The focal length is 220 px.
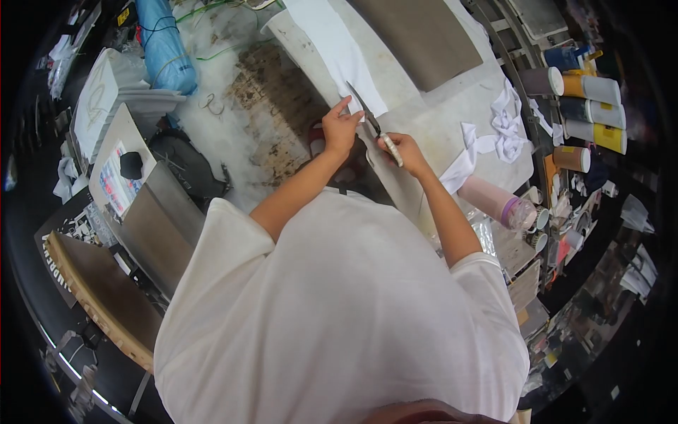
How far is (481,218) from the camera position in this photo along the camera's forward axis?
62.9 cm

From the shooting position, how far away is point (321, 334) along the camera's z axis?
0.168m

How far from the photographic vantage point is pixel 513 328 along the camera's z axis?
0.615 feet

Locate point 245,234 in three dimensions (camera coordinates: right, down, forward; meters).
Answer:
(-0.126, 0.036, 0.273)

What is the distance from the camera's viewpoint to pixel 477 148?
1.754 feet

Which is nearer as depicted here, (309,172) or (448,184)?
(309,172)

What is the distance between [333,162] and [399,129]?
21.7 cm

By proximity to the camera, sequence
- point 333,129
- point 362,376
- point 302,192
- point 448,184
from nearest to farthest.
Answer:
point 362,376 < point 302,192 < point 333,129 < point 448,184

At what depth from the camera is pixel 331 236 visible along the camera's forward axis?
312mm

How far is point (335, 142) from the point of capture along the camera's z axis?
428 millimetres

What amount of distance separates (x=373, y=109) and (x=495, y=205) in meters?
0.363

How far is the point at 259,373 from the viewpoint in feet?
0.412

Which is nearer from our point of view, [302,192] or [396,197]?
[302,192]

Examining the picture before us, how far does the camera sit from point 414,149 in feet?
1.480

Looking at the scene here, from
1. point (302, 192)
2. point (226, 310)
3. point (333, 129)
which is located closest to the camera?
point (226, 310)

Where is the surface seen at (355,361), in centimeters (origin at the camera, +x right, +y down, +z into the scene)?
(1.3, 12.9, 15.0)

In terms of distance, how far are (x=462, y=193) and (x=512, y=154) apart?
0.804 ft

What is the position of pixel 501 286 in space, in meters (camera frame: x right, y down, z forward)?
(0.278, 0.137, 0.282)

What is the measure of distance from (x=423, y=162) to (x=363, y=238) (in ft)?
0.776

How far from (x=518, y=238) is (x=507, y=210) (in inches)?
19.78

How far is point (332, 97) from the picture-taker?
1.585ft

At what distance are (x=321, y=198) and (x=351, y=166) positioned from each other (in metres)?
0.865
